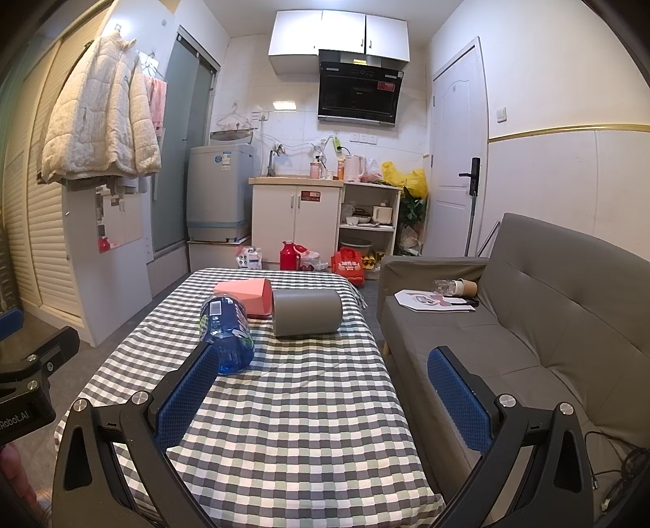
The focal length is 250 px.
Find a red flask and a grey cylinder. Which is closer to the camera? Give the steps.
Red flask: at (289, 259), depth: about 167.8 cm
Grey cylinder: at (301, 312), depth: about 35.2 cm
Comparison: 35.2 < 167.8
Closer: grey cylinder
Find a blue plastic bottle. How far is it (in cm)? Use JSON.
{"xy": [224, 323], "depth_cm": 27.9}
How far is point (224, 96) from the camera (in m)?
1.933
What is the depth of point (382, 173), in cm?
212.2
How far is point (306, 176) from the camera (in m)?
2.148
